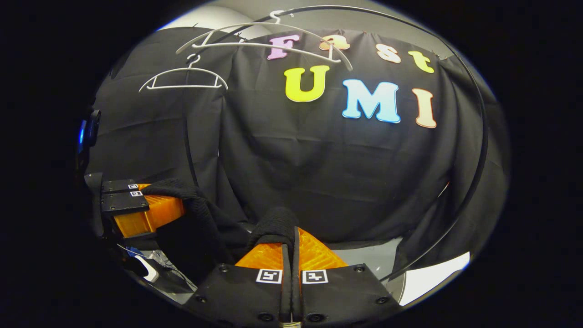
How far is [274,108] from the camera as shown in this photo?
0.865 m

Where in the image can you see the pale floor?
(432, 278)

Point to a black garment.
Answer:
(205,218)

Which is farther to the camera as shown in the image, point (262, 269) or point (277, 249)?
point (277, 249)

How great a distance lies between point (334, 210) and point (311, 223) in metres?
0.213

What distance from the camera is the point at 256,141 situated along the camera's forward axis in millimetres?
931

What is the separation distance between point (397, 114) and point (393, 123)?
70mm

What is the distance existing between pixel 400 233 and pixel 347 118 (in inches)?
45.11

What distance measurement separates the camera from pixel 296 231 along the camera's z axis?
12.7cm

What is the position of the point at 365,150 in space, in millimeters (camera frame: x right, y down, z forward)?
(414, -108, 753)

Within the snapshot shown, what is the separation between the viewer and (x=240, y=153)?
972 millimetres

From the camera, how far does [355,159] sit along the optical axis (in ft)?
2.574

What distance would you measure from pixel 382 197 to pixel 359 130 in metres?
0.492

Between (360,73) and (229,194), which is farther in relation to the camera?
(229,194)

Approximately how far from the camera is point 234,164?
39.30 inches

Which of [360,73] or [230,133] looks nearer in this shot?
[360,73]

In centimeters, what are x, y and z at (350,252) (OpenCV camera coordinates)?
(45.3, 76.7, 91.3)

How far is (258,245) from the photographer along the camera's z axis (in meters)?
0.101

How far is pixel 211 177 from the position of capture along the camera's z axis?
946 mm
